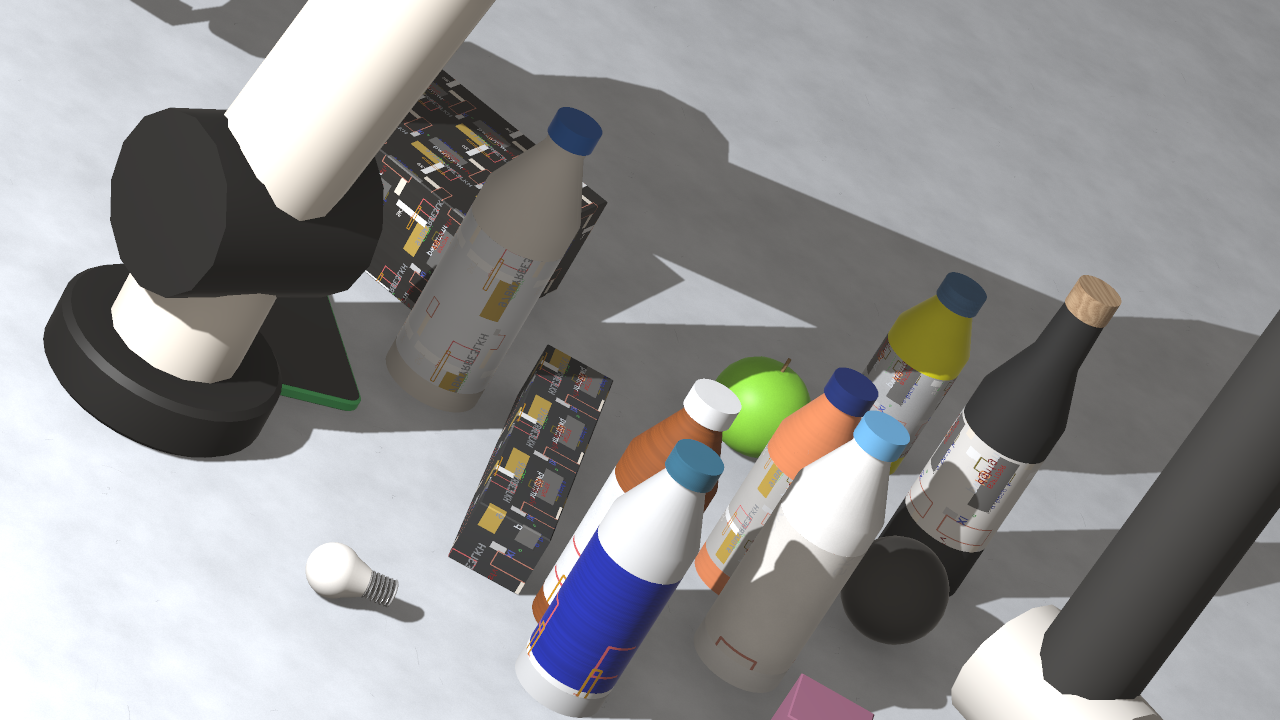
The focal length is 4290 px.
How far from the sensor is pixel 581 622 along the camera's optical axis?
7.825 ft

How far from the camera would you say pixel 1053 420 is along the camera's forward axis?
2647 mm

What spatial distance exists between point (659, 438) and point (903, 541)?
260mm

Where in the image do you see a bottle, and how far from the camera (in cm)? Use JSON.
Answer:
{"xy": [801, 559], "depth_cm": 247.5}

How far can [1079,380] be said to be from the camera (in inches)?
120.04

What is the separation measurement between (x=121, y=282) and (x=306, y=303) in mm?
165

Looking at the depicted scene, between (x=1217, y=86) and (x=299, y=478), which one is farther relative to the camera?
(x=1217, y=86)

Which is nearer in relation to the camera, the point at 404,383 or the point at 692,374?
the point at 404,383

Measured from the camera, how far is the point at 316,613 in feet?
7.799

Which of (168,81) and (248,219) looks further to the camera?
(168,81)

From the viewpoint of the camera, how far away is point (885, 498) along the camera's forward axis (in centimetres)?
247.5

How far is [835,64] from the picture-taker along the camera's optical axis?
10.733ft

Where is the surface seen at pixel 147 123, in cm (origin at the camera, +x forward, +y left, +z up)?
(238.8, 27.4, 13.2)

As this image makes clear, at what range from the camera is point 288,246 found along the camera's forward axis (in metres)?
2.379

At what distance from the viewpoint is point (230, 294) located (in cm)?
239.9

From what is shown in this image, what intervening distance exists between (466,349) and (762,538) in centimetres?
22.5

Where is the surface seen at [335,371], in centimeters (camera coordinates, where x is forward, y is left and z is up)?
(256.8, 18.2, -0.7)

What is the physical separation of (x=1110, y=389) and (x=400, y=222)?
632 millimetres
